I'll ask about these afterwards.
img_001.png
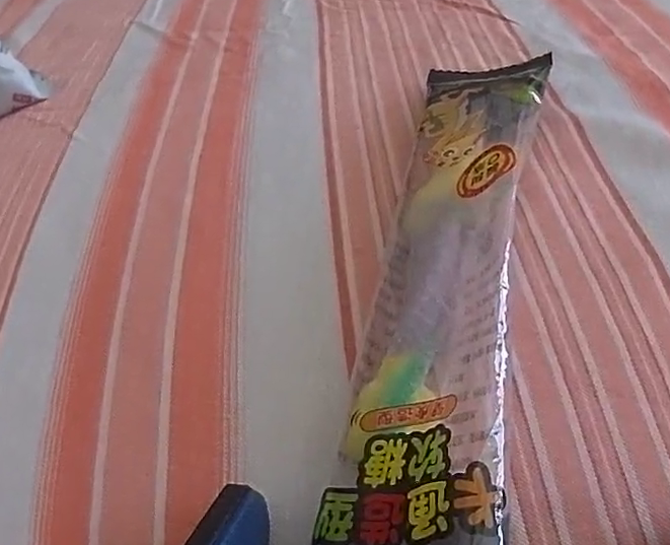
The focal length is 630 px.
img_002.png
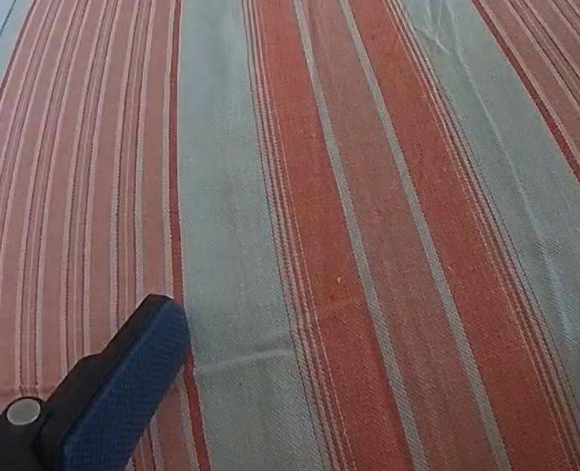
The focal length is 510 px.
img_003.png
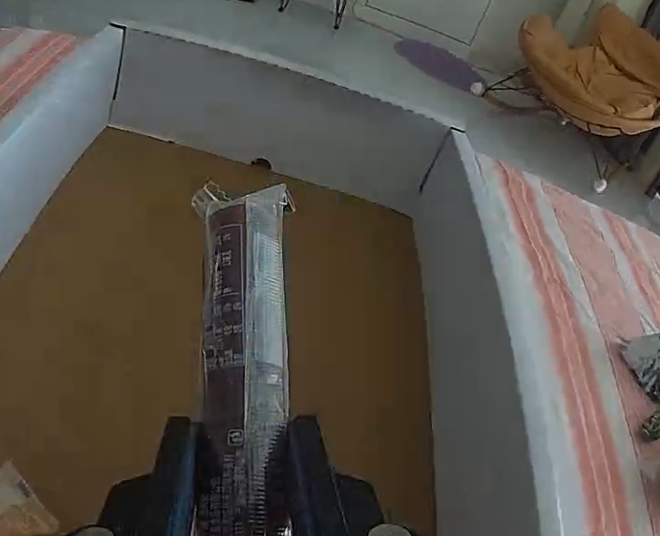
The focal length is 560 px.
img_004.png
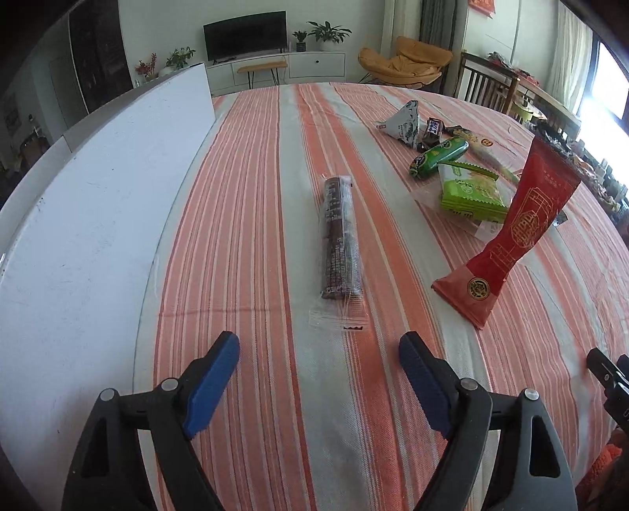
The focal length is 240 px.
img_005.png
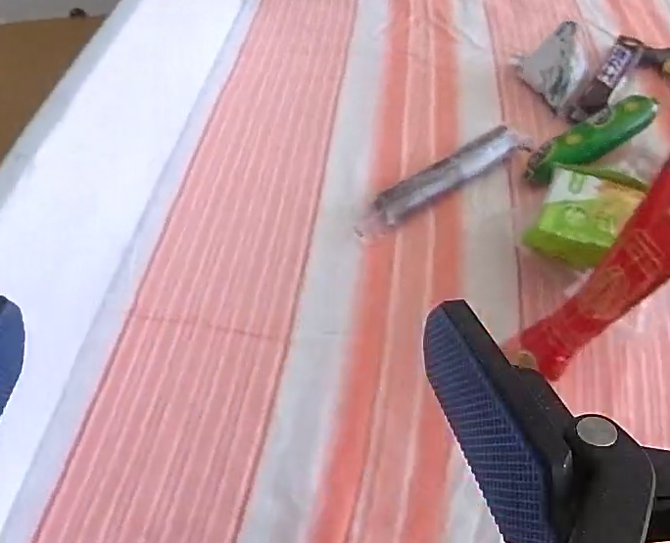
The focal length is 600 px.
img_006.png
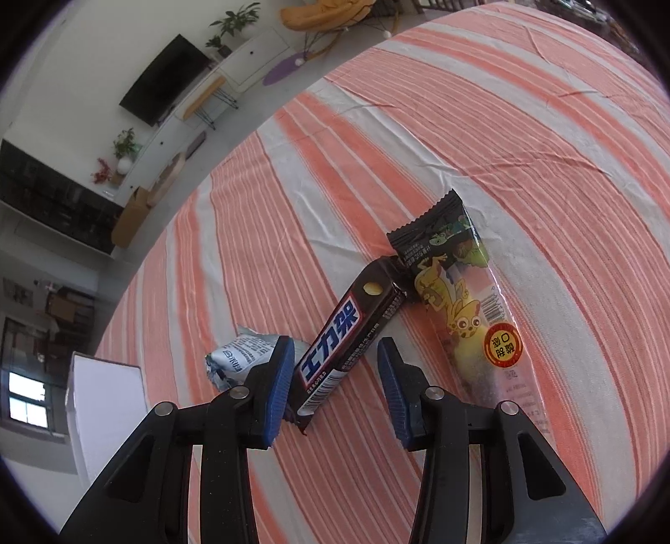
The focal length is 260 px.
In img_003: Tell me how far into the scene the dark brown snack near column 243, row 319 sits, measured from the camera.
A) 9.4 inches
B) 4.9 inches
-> B
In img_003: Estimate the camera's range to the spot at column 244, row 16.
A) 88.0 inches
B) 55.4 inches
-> A
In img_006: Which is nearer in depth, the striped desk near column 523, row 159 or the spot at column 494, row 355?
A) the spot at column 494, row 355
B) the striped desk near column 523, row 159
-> A
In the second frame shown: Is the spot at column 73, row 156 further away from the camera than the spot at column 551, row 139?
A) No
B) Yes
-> B
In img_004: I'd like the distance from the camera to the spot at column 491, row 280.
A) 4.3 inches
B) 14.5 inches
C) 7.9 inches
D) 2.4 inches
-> A
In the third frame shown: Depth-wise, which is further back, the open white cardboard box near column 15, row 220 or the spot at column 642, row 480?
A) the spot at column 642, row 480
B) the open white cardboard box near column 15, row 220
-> A
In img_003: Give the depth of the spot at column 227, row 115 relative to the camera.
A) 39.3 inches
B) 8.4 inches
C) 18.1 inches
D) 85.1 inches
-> C
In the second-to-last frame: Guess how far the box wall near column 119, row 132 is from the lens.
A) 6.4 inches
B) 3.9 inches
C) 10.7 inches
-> C
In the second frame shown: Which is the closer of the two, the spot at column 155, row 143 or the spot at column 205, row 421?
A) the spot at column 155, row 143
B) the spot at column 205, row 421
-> B
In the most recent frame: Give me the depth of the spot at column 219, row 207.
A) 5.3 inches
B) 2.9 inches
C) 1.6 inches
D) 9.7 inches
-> D
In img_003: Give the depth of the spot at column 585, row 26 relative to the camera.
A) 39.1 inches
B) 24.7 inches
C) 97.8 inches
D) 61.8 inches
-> C
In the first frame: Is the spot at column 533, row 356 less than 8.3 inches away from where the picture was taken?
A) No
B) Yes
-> B
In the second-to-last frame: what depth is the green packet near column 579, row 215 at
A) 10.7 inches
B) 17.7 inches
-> A
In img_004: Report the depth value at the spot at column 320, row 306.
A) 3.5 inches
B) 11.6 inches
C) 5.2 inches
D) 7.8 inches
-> C
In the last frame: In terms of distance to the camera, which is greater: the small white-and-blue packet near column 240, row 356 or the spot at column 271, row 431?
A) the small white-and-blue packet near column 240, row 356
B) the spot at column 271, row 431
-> A
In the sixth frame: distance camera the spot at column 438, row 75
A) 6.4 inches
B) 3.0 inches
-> A
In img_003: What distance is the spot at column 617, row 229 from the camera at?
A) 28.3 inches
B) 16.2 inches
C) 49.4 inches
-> A
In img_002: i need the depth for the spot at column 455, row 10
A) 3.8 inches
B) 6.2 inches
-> B
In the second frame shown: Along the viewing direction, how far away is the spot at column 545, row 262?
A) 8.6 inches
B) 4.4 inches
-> B
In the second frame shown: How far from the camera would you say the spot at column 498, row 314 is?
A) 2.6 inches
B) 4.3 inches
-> B
